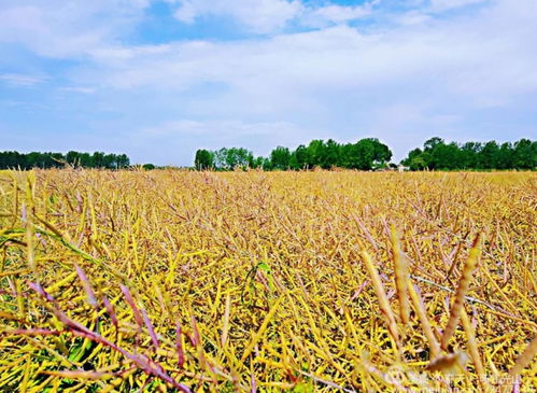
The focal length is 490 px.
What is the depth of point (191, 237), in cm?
27.8
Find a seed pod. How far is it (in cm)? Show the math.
Position in the image: (462, 292)
Edge pixels: (443, 349), (479, 234)
Apparent size = √((479 - 443)² + (349 - 234)²) = 121 px
True size ≈ 6.0 cm
Distance from the camera = focal length × true size / apparent size = 490 × 6.0 / 121 = 24.3 cm
